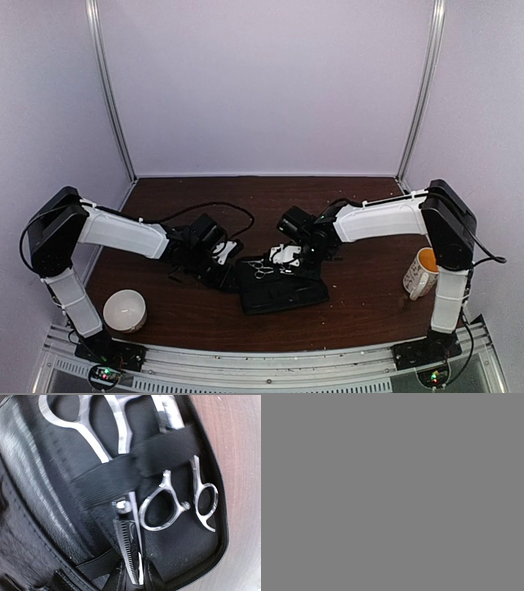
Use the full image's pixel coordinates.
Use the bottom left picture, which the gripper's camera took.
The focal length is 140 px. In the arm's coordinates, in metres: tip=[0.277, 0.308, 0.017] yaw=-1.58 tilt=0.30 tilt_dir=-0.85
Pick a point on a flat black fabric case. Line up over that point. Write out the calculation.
Flat black fabric case: pixel (175, 558)
Spot straight below the gripper: (134, 566)
Gap right in the picture ≈ 0.034 m
Gap up in the picture ≈ -0.002 m
Picture right, in the arm's axes = (cos(yaw), sin(yaw)) = (cos(-1.58), sin(-1.58)) = (-0.009, -1.000)
Picture up, in the arm's axes = (-sin(yaw), cos(yaw)) = (1.000, -0.009)
Move = gap right × picture right + gap up × picture up = 0.034 × (-0.009, -1.000) + (-0.002) × (1.000, -0.009) = (-0.002, -0.034) m
Goal = tip + move = (0.277, 0.308) + (-0.002, -0.034) = (0.275, 0.274) m
Distance to move = √((-0.002)² + (-0.034)²) = 0.034 m
Lined up to begin with (within 0.02 m)? 0.034 ≥ 0.02, so no
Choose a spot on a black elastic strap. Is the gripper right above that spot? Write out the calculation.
Black elastic strap: pixel (123, 476)
Spot straight below the gripper: (134, 566)
Gap right in the picture ≈ -0.008 m
Gap up in the picture ≈ 0.066 m
Picture right, in the arm's axes = (cos(yaw), sin(yaw)) = (cos(-1.58), sin(-1.58)) = (-0.009, -1.000)
Picture up, in the arm's axes = (-sin(yaw), cos(yaw)) = (1.000, -0.009)
Move = gap right × picture right + gap up × picture up = -0.008 × (-0.009, -1.000) + 0.066 × (1.000, -0.009) = (0.066, 0.007) m
Goal = tip + move = (0.277, 0.308) + (0.066, 0.007) = (0.343, 0.315) m
Distance to move = √(0.066² + 0.007²) = 0.066 m
Lined up (within 0.02 m)? 0.066 ≥ 0.02, so no
